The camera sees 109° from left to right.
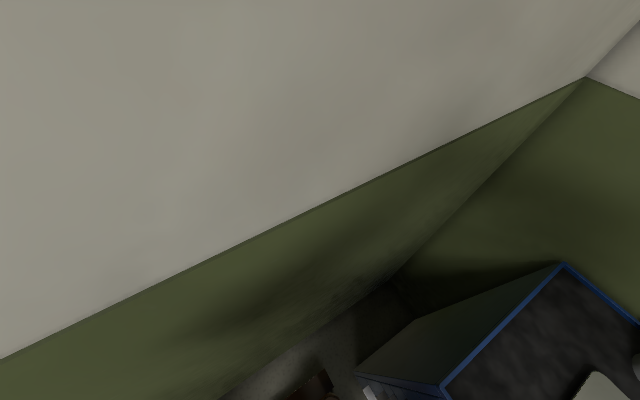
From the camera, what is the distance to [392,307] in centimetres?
139.3

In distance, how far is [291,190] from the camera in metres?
0.19

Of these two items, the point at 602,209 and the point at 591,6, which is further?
the point at 602,209

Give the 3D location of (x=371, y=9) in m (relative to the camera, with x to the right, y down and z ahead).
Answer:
(0.025, -0.094, 0.113)

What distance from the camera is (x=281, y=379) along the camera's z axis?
1.17 meters

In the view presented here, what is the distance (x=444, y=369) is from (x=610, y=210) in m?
0.47

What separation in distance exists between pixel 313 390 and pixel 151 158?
1.30 metres

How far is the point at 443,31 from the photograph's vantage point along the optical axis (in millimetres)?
150

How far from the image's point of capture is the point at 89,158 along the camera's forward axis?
95 millimetres

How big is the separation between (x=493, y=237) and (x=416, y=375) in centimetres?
46.6

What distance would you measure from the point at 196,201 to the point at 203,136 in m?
0.05

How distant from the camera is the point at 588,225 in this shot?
50.6cm

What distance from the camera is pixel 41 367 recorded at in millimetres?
173

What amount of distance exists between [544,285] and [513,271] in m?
0.19

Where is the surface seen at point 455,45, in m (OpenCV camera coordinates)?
(0.098, -0.112, 0.166)

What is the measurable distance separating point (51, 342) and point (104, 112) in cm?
18.3

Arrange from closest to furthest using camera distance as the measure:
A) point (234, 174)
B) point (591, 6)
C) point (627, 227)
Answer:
point (234, 174) → point (591, 6) → point (627, 227)

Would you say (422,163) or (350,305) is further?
(350,305)

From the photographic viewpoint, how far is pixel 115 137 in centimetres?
9.4

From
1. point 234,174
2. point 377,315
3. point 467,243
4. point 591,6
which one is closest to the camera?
point 234,174

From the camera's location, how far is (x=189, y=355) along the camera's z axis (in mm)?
353

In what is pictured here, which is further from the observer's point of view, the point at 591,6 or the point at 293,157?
the point at 591,6

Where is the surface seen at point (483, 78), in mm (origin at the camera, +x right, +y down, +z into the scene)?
(160, -119, 224)
